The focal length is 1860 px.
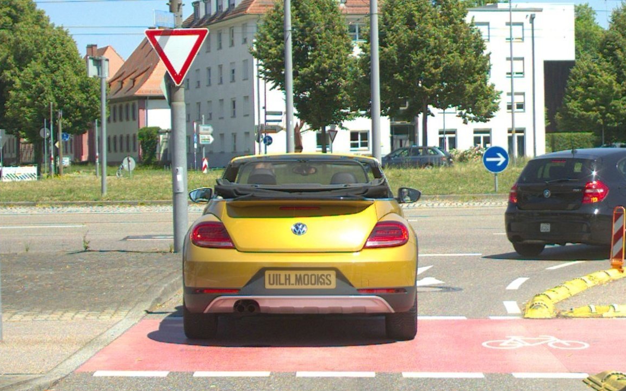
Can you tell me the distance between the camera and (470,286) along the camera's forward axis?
19692 millimetres

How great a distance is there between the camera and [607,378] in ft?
39.1

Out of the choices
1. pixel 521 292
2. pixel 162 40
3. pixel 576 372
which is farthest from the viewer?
pixel 162 40

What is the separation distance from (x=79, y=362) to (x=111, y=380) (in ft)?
3.47

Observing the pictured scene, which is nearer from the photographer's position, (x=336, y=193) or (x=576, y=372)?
(x=576, y=372)

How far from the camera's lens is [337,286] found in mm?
13444

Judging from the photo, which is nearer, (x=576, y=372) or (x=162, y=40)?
(x=576, y=372)

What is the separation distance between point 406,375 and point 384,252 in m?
1.22

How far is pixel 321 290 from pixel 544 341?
206 centimetres

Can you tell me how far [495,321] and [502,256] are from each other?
349 inches

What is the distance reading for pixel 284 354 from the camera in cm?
1352

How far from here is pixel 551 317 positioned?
52.4ft

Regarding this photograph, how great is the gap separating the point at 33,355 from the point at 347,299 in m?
2.33

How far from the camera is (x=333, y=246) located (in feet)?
44.2

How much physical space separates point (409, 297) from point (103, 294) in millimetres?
5036

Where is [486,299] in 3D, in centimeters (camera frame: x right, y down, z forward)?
(170, 102, 1827)

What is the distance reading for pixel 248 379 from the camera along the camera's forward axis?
12.1 metres

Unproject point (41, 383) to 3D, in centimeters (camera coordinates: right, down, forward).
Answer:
(-170, 117, 1174)

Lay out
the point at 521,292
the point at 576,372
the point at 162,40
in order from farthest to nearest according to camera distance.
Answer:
1. the point at 162,40
2. the point at 521,292
3. the point at 576,372

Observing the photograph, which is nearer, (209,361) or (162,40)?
(209,361)

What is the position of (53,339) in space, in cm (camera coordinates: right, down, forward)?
(-203, 111, 1469)

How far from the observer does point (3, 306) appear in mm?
17173

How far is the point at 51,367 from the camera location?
506 inches
